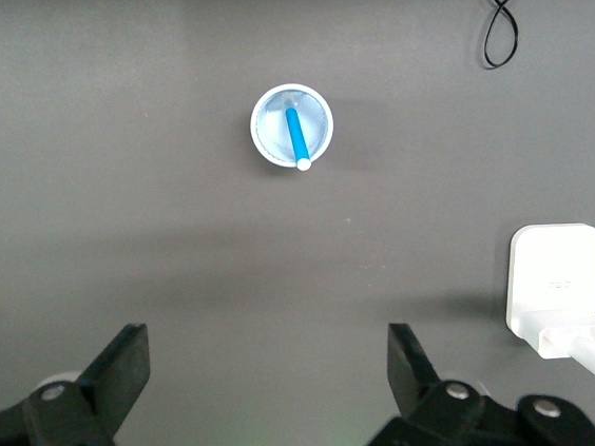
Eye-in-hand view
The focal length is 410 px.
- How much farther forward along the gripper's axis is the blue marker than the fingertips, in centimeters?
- 28.3 centimeters.
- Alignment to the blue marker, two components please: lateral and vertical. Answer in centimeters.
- 3.1 centimeters right / 6.2 centimeters up.
